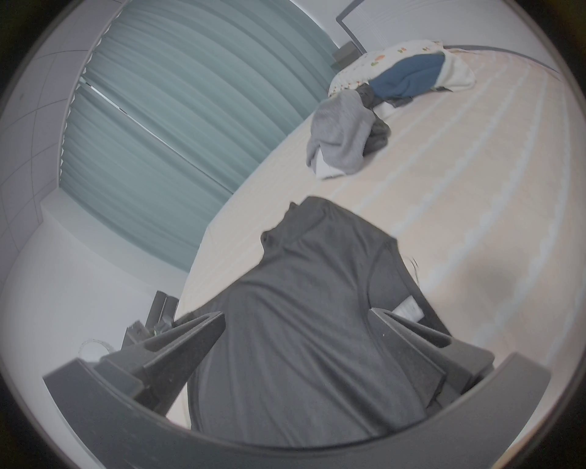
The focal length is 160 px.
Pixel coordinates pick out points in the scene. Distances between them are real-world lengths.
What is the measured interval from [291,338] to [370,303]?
0.410ft

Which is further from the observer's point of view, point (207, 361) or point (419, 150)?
point (207, 361)

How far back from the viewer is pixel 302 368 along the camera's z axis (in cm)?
16.8

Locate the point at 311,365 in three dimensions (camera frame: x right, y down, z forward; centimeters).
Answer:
(2.4, 16.4, 16.4)

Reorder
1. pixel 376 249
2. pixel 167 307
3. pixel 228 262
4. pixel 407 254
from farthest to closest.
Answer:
pixel 167 307 → pixel 228 262 → pixel 376 249 → pixel 407 254

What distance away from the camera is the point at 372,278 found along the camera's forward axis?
17.2 centimetres

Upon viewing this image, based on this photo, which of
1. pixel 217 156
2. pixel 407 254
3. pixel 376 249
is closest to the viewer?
pixel 407 254

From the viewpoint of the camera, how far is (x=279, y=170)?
708mm

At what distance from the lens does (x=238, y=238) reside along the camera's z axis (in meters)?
0.602

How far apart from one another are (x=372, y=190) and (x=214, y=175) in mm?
1643

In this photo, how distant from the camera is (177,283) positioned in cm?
205.8

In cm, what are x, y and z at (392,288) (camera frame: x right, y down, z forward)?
(10.9, 5.9, 15.1)

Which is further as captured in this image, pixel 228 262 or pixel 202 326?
pixel 228 262

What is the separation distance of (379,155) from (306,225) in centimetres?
21.0

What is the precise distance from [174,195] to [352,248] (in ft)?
6.628

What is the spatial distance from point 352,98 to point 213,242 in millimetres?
953

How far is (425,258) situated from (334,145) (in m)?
0.267

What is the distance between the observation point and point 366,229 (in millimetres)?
212

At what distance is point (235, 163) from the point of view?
1.436 metres

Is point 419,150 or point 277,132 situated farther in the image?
point 277,132

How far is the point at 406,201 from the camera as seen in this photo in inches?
7.63

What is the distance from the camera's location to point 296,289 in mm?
248

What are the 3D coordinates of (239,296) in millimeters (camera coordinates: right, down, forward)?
(-128, 149, 356)
